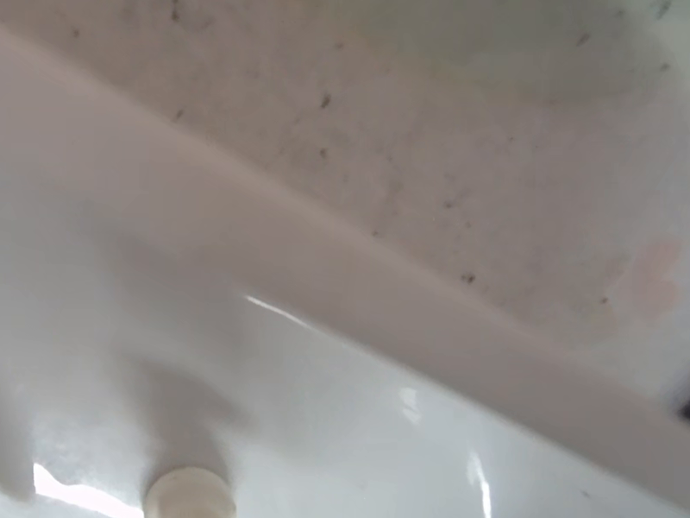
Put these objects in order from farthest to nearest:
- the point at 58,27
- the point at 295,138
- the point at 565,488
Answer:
the point at 565,488, the point at 295,138, the point at 58,27

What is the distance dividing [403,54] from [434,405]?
0.062 m

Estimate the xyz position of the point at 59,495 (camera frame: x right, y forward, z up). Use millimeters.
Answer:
(-53, 98, -42)

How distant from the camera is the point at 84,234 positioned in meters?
0.087

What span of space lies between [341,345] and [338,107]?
0.132 feet

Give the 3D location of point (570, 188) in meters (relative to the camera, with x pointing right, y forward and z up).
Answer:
(0.039, 0.128, 0.012)

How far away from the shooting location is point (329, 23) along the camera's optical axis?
0.327 ft

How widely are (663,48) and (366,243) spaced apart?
60 mm

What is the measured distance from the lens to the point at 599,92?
12.5cm

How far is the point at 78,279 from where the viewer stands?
8.9cm

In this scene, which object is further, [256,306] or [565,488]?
[565,488]

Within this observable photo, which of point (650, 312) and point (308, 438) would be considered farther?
point (650, 312)

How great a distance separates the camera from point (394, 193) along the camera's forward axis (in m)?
0.113

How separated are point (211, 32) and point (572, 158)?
0.071m

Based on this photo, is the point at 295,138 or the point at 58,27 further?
the point at 295,138

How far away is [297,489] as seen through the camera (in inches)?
4.71

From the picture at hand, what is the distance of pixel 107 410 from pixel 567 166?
9.4cm

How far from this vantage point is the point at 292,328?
108 millimetres

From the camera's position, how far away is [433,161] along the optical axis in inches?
4.52

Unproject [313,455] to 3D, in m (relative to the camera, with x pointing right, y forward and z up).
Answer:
(-0.007, 0.119, -0.037)

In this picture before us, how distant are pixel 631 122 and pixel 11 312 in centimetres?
11.6

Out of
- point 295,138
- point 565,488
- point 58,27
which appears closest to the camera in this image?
point 58,27

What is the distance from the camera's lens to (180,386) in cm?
10.2
